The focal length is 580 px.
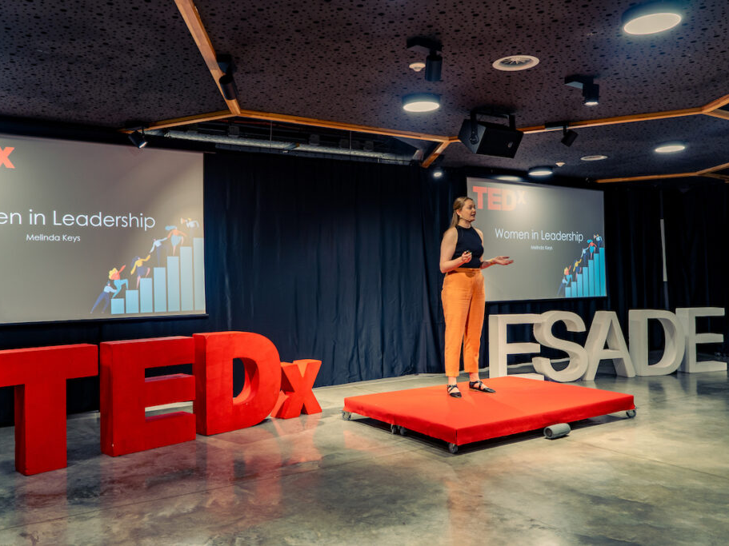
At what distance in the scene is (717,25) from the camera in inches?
126

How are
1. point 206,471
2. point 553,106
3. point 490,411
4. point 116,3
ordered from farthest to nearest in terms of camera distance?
point 553,106 > point 490,411 > point 206,471 > point 116,3

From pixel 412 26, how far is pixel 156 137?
3044 millimetres

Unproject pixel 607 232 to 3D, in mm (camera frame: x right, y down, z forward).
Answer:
(3459, -581, 8318)

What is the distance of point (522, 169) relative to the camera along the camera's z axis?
7.41 m

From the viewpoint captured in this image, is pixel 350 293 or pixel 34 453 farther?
pixel 350 293

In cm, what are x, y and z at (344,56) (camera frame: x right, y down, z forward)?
(-12, -134, 356)

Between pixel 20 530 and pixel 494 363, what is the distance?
4.64 metres

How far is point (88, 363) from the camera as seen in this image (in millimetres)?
3587

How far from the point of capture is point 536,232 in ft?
24.7

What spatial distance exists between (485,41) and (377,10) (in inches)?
31.0

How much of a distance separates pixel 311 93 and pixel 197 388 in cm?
232

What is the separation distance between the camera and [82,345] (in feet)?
11.7

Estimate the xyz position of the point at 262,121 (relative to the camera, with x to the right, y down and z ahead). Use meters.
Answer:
(-1.01, -1.50, 5.71)

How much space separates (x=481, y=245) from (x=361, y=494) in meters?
2.26

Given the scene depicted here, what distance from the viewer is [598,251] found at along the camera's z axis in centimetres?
812

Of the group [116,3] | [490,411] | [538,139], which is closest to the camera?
[116,3]

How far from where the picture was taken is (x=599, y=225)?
8157mm

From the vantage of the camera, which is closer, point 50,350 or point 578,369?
point 50,350

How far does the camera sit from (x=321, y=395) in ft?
18.3

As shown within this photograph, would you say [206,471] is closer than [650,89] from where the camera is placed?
Yes

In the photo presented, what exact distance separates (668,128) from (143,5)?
4.66 m

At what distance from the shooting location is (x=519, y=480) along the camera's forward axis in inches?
121
